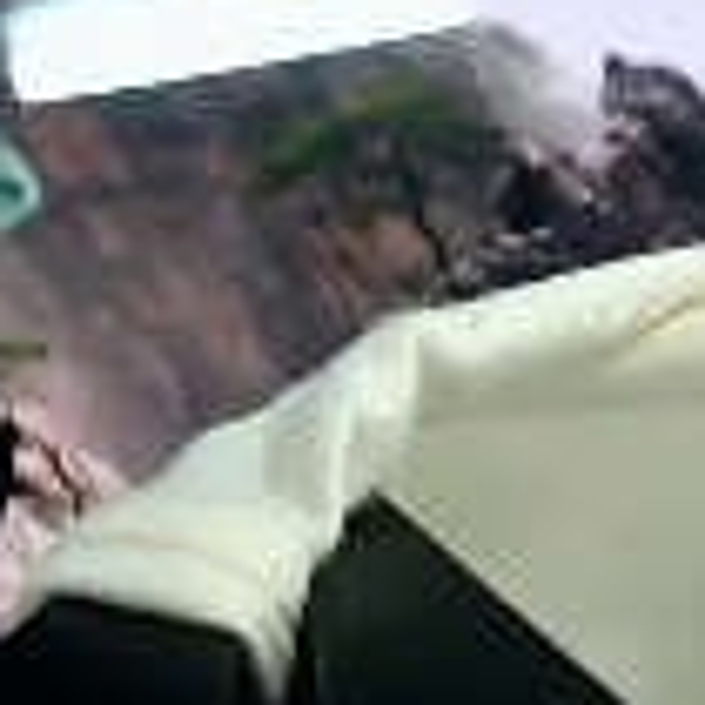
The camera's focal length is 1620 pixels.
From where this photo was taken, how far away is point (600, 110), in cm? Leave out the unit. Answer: 98.4
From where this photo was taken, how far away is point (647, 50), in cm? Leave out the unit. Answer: 101.8
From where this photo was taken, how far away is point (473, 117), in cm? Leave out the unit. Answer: 97.2
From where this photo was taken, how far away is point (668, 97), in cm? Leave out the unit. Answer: 99.6
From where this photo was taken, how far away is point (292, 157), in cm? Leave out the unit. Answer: 94.0
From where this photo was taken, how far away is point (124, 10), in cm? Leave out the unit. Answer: 100.3
